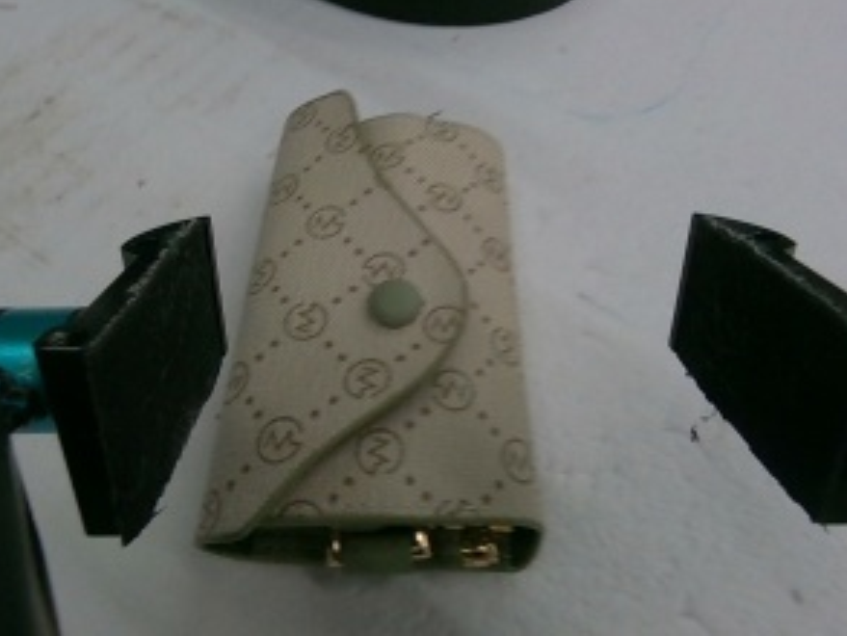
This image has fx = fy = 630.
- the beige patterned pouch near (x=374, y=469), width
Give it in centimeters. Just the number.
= 5.7
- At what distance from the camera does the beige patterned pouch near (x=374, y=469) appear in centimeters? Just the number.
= 11.0
